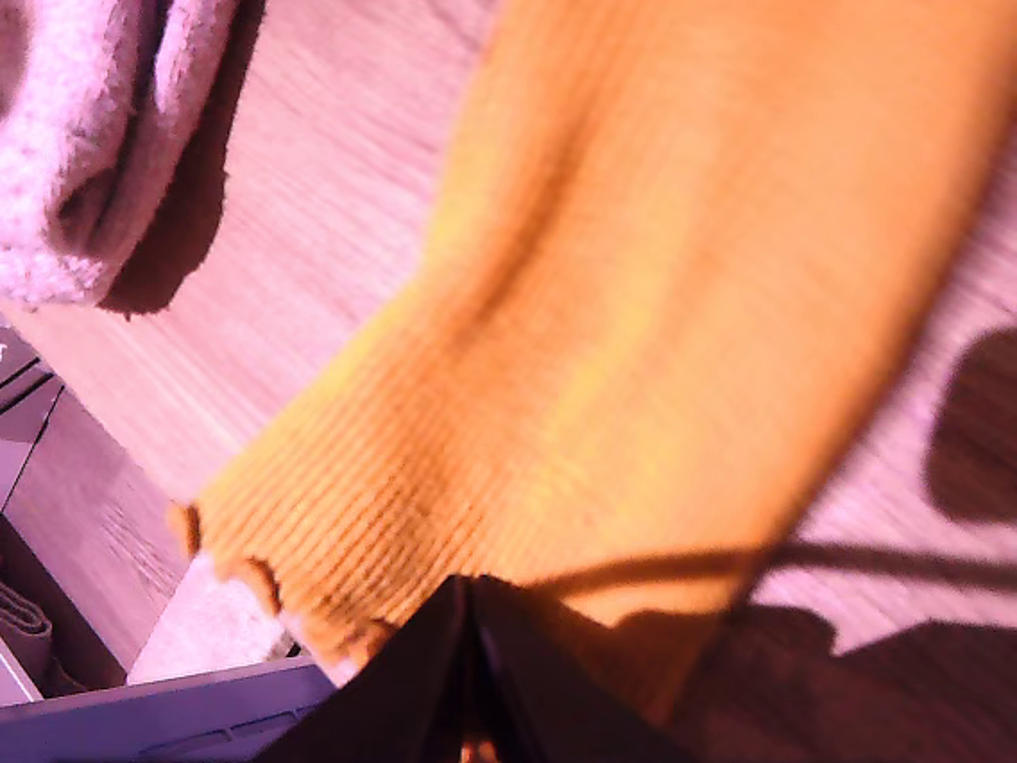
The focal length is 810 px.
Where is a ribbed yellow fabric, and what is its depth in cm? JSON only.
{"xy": [704, 206], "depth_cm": 11.7}
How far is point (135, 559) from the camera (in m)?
1.278
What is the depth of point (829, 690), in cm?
11.0
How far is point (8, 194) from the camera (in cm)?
15.2
